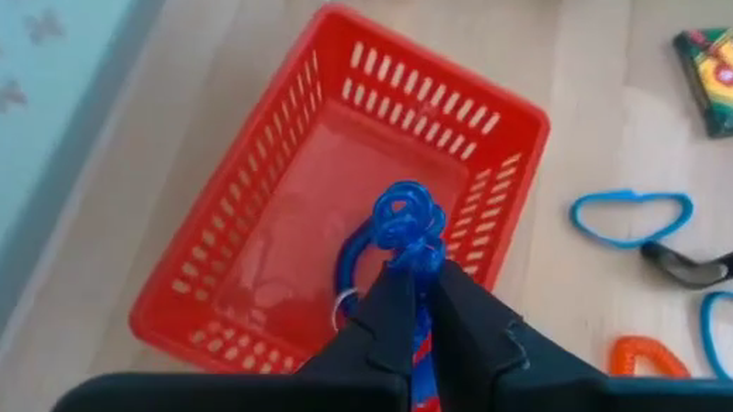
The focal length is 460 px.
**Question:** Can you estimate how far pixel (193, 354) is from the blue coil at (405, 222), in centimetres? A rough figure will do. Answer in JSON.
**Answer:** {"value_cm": 10}

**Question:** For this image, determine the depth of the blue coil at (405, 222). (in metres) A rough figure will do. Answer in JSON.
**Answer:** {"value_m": 0.10}

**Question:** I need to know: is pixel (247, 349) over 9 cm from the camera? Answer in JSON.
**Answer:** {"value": true}

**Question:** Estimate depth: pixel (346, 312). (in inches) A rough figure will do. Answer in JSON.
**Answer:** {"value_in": 8}

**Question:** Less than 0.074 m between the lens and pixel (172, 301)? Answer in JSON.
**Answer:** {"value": false}

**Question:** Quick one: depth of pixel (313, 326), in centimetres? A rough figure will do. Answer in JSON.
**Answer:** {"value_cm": 21}

